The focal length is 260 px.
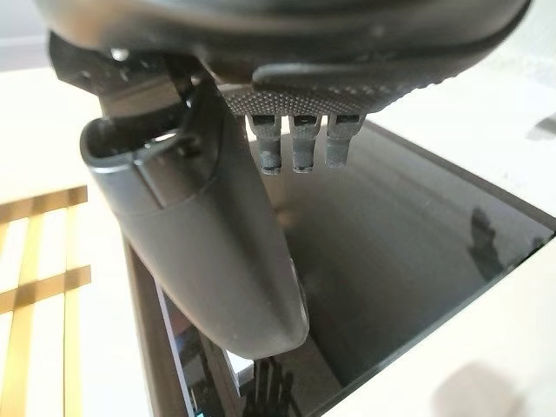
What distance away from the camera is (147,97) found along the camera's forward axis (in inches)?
2.05

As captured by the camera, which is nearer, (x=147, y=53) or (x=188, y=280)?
(x=147, y=53)

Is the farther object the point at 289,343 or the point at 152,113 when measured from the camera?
the point at 289,343

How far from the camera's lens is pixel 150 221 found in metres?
0.058

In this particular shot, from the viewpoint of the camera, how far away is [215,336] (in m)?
0.090

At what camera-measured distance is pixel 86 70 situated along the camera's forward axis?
0.049 metres

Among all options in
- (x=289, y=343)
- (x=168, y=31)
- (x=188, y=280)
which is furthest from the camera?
(x=289, y=343)

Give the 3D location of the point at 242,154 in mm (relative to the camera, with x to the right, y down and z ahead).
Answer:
(-9, -16, 66)

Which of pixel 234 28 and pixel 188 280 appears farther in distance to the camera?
pixel 188 280

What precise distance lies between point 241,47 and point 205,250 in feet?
0.147

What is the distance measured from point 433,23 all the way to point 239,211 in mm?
53

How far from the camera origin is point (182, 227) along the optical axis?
6.0 cm

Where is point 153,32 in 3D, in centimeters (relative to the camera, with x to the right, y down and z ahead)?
(-2.1, -3.1, 4.4)

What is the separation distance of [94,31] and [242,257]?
5.5cm

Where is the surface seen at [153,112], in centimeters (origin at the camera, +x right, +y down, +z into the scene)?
(-2.5, -2.1, 5.4)

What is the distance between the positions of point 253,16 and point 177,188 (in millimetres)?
34

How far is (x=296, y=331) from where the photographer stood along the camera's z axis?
3.94 inches

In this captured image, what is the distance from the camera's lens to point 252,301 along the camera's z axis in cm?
8.0

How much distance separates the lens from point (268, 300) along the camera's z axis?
83 mm

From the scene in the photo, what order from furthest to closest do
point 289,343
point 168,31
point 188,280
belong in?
1. point 289,343
2. point 188,280
3. point 168,31

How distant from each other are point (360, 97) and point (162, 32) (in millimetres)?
49

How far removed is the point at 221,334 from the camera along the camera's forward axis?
8.8 centimetres

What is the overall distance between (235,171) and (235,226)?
0.014 m
